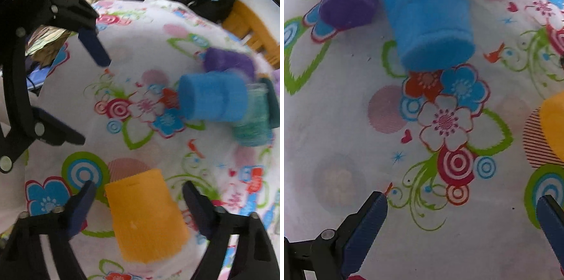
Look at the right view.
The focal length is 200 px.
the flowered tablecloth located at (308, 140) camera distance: 14.2 cm
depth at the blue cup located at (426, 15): 10.0 cm
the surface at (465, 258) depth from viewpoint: 12.7 cm
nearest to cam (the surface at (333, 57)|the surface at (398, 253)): The surface at (398, 253)
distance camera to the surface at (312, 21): 16.3 cm
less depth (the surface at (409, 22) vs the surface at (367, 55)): The surface at (409, 22)
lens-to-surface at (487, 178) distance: 13.7 cm
